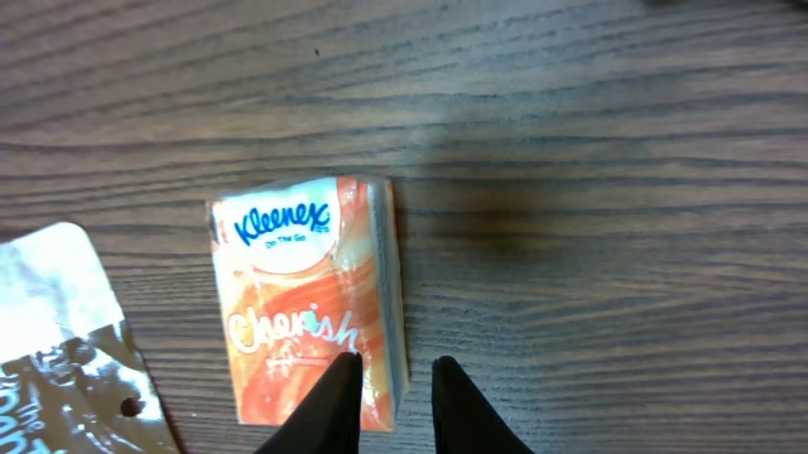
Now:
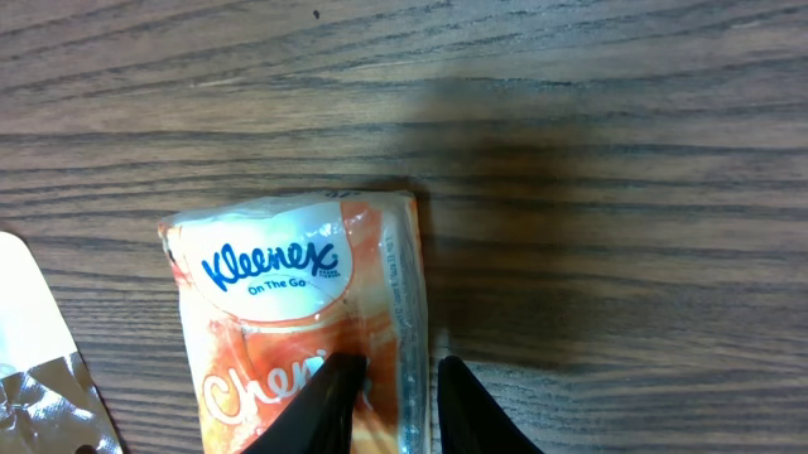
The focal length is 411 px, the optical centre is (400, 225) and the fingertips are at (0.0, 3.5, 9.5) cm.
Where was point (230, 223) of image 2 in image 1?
[257, 194]
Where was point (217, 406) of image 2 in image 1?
[238, 338]
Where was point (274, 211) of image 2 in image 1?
[288, 184]
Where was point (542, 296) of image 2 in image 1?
[487, 251]
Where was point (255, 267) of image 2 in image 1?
[272, 224]
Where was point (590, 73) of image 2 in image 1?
[508, 89]
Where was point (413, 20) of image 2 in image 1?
[385, 55]
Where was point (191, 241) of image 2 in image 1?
[228, 209]
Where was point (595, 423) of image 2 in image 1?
[531, 348]
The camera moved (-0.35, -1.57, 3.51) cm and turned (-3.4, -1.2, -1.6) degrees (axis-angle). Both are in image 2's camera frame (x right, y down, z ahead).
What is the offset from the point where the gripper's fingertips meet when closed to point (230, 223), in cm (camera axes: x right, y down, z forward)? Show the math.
Match in image 1: (257, 194)
Lens distortion: small
With the camera's turn undone = (257, 194) rotated by (3.4, 1.2, 1.6) degrees = (267, 166)
Parallax in y = 166 - 223 = -57 px
Pixels from centre = 166 - 225 = -59 px
Depth = (focal length · move down - pixels from centre · move ahead) / parallax = (411 · (-1.57) - (-59) · 3.51) / (-57) = (-645.27 - (-207.09)) / (-57) = -438.18 / (-57) = 7.7 cm
Right of the camera = (x - centre x) · depth / focal length = (230 - 400) · 7.7 / 411 = -3.2 cm
Down from the camera = (y - centre y) · depth / focal length = (223 - 225) · 7.7 / 411 = 0.0 cm
Offset = (right, down, depth) - fingertips = (-3.2, 0.0, 7.7) - (0.0, 3.5, 9.5) = (-3.2, -3.5, -1.8) cm
Between the fingers? no
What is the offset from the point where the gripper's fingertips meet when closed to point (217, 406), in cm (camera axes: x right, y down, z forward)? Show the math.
Match in image 1: (238, 338)
Lens distortion: small
With the camera's turn undone = (238, 338) rotated by (3.4, 1.2, 1.6) degrees = (247, 307)
Parallax in y = 307 - 406 = -99 px
Pixels from centre = 307 - 225 = 82 px
Depth = (focal length · move down - pixels from centre · move ahead) / parallax = (411 · (-1.57) - 82 · 3.51) / (-99) = (-645.27 - 287.82) / (-99) = -933.09 / (-99) = 9.4 cm
Right of the camera = (x - centre x) · depth / focal length = (217 - 400) · 9.4 / 411 = -4.2 cm
Down from the camera = (y - centre y) · depth / focal length = (406 - 225) · 9.4 / 411 = 4.1 cm
Offset = (right, down, depth) - fingertips = (-4.2, 4.1, 9.4) - (0.0, 3.5, 9.5) = (-4.2, 0.6, -0.1) cm
Between the fingers? maybe
